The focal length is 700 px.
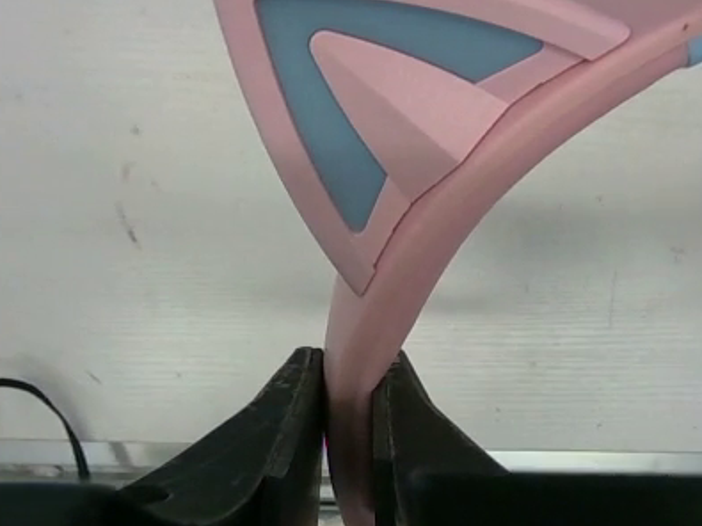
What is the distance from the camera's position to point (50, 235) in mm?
378

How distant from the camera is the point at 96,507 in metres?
0.040

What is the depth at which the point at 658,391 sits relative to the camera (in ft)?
1.286

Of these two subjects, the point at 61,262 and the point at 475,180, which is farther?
the point at 61,262

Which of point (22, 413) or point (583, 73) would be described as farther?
point (22, 413)

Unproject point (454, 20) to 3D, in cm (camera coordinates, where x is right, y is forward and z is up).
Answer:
(1.4, 9.4, 3.3)

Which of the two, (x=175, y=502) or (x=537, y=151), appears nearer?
(x=175, y=502)

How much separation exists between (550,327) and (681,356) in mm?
80

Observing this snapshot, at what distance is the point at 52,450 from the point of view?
0.388 metres

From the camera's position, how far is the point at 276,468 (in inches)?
3.34

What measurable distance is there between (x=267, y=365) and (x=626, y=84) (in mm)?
314

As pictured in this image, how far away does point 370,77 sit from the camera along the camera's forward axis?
0.324ft

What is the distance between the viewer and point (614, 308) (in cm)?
38.6

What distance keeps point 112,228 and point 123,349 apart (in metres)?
0.066

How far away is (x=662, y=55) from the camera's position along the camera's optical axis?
9.3 centimetres

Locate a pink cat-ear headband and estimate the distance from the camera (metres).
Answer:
(398, 135), 0.102 metres

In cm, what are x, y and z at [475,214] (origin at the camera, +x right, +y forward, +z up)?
(1.9, 10.7, 0.7)
